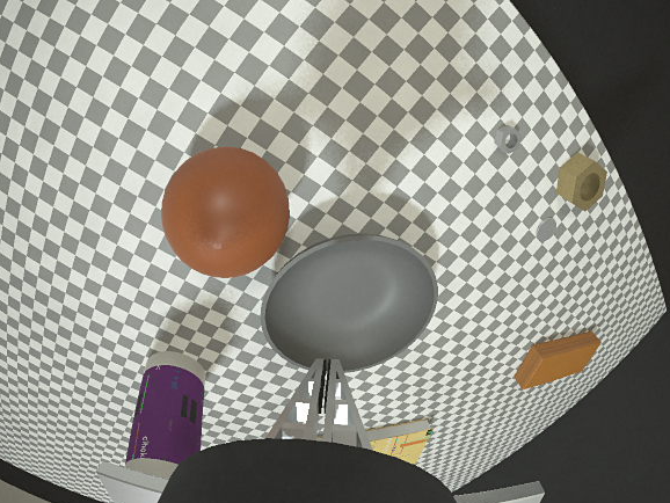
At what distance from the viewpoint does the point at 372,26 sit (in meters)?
0.167

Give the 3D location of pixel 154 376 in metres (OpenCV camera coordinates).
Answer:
(-0.140, 0.096, 0.242)

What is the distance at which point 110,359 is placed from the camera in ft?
0.855

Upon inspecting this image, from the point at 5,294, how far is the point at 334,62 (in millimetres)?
312

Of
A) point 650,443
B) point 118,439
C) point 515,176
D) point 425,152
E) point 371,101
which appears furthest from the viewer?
point 650,443

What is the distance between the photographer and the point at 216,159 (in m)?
0.151

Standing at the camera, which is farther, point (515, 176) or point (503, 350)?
point (503, 350)

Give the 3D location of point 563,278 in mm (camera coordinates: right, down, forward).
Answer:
(227, 29, 305)

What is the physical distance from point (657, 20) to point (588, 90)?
2.070 feet

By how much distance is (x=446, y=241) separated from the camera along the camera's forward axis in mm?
253

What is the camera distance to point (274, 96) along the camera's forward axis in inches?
7.12

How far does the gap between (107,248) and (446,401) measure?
0.373 meters

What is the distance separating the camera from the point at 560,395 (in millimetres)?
461

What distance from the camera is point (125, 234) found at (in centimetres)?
20.7

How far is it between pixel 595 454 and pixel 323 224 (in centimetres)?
61.2

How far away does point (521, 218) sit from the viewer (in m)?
0.254
